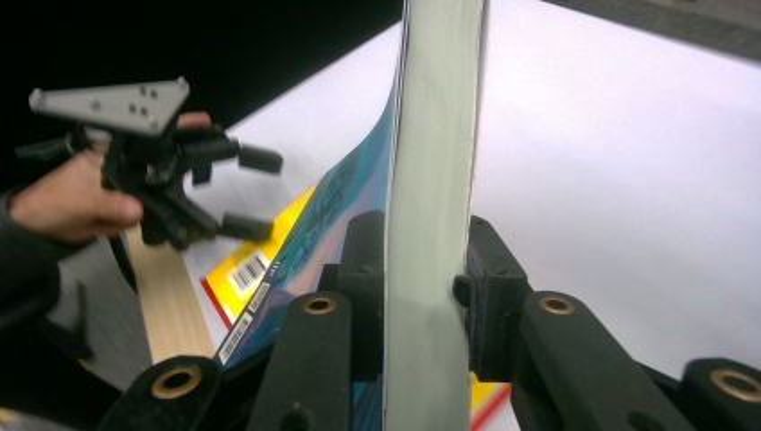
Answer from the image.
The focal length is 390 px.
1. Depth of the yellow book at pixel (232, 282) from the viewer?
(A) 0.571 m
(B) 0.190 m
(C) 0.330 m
C
